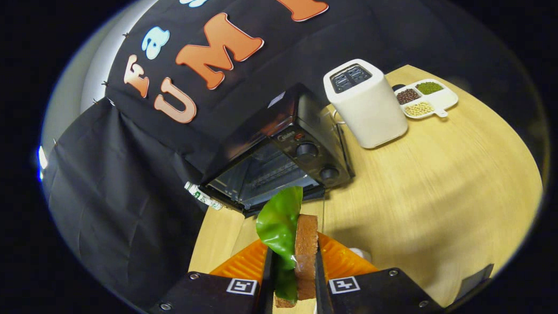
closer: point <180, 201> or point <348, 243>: point <348, 243>
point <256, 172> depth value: 512 mm
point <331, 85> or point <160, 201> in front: point <331, 85>
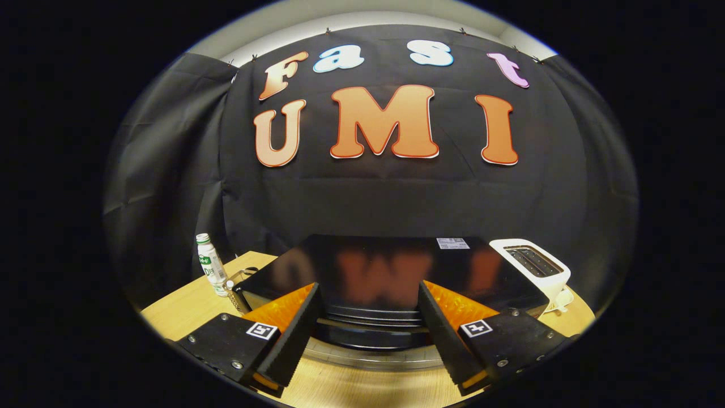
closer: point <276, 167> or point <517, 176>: point <517, 176>
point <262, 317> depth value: 81 mm
